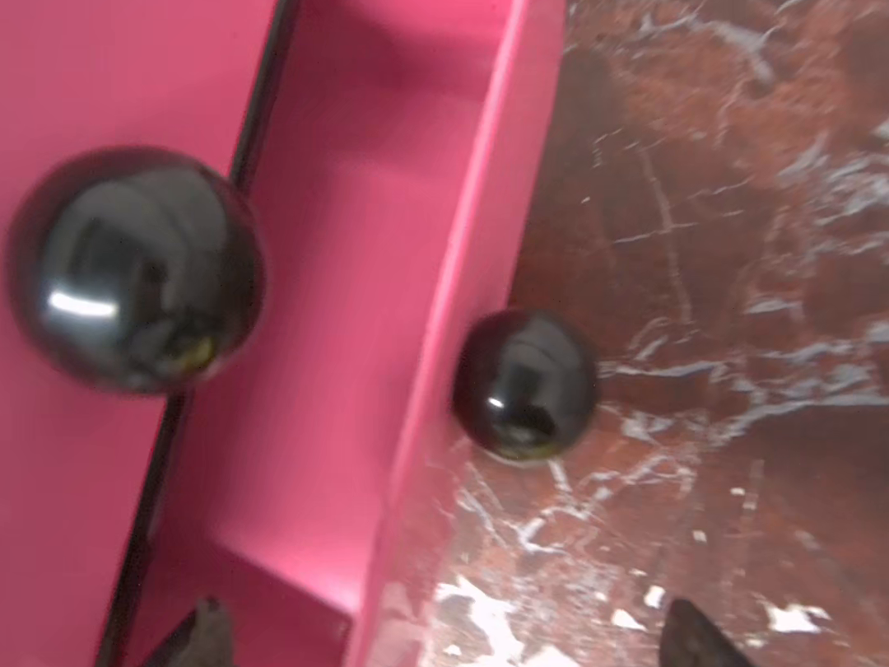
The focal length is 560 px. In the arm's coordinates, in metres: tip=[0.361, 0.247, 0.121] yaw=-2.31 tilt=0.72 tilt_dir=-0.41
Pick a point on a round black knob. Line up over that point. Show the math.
Round black knob: at (526, 366)
Going straight down, the gripper lands at: (527, 524)
Offset right in the picture ≈ 0.014 m
Offset up in the picture ≈ 0.041 m
Picture right, in the arm's axes = (cos(yaw), sin(yaw)) = (cos(-2.31), sin(-2.31)) = (-0.674, -0.739)
Picture up, in the arm's axes = (-sin(yaw), cos(yaw)) = (0.739, -0.674)
Move = offset right × picture right + offset up × picture up = 0.014 × (-0.674, -0.739) + 0.041 × (0.739, -0.674) = (0.021, -0.038) m
New position = tip + move = (0.361, 0.247) + (0.021, -0.038) = (0.382, 0.209) m
Distance to move = √(0.021² + (-0.038)²) = 0.043 m
Lined up already (within 0.02 m)? 0.043 ≥ 0.02, so no
